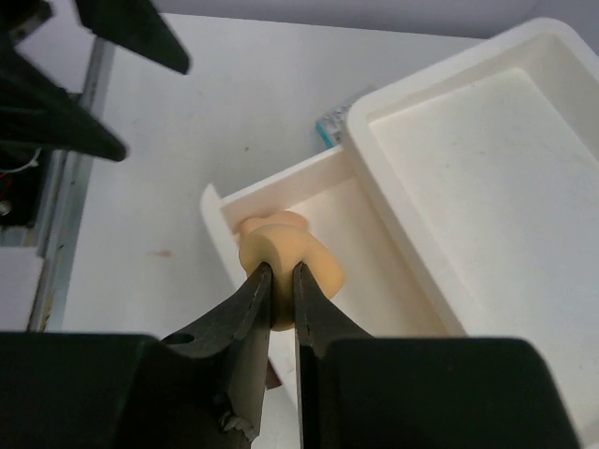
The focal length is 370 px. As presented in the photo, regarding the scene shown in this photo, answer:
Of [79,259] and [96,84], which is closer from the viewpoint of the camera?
[79,259]

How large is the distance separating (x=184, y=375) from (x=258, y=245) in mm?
100

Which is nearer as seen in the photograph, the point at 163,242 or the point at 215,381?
the point at 215,381

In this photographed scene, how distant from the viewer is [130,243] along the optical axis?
1.504 feet

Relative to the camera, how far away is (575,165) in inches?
10.66

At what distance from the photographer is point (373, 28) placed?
0.657 metres

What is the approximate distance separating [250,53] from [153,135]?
0.203 m

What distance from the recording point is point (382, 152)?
25.5 centimetres

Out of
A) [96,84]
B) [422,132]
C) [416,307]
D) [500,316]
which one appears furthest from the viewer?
[96,84]

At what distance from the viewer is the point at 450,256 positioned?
239mm

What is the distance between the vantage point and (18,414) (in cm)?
2.9

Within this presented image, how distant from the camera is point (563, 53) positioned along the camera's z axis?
0.274 meters

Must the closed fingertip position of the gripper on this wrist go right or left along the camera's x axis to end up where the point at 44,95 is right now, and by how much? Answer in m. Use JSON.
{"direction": "left", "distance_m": 0.109}

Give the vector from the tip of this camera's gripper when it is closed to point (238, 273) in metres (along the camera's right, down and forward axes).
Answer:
(-0.035, 0.013, 0.097)

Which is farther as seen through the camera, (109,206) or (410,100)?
(109,206)

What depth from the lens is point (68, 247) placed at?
45.0cm

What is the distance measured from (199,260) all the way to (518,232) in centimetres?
35.0

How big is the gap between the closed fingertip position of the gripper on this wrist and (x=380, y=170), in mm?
127

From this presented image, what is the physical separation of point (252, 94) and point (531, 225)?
43.0 cm

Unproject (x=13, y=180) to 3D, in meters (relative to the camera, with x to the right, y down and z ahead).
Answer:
(-0.372, -0.065, 0.470)

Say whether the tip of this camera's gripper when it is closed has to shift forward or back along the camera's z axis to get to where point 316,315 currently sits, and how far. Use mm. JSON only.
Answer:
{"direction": "back", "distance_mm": 60}

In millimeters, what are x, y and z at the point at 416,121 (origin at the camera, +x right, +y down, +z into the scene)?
(87, -81, 272)

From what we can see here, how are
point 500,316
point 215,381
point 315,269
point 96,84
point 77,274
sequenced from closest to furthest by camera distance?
point 215,381 < point 315,269 < point 500,316 < point 77,274 < point 96,84

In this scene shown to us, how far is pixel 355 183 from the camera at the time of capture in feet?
1.092

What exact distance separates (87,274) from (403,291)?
0.370 meters

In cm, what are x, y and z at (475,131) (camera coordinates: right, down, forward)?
(13.2, -7.4, 27.3)

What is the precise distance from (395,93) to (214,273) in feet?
0.989
